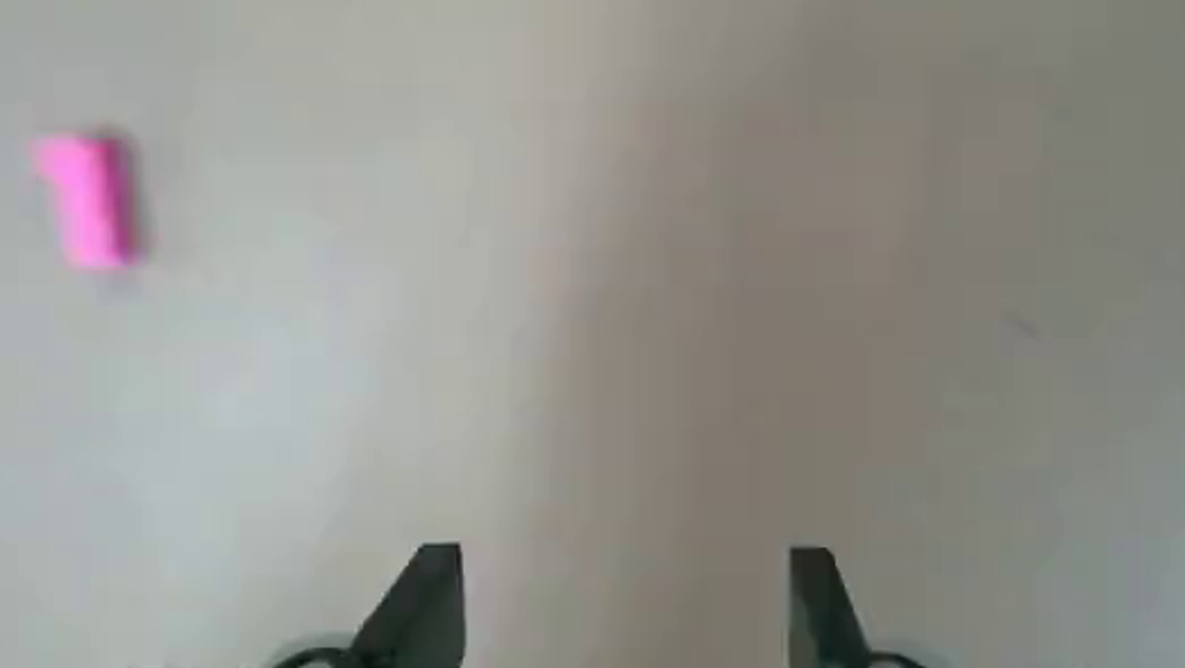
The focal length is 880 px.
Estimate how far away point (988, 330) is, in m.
0.267
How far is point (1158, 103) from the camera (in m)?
0.257
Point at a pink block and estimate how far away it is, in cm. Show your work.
Pixel: (85, 169)
Edges: (75, 135), (97, 269)
Size in the image = √((97 − 75)² + (269 − 135)²) = 136 px
True size ≈ 4.0 cm
Distance = focal length × true size ÷ size in the image = 880 × 4.0 ÷ 136 = 25.9 cm
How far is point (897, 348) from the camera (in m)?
0.268
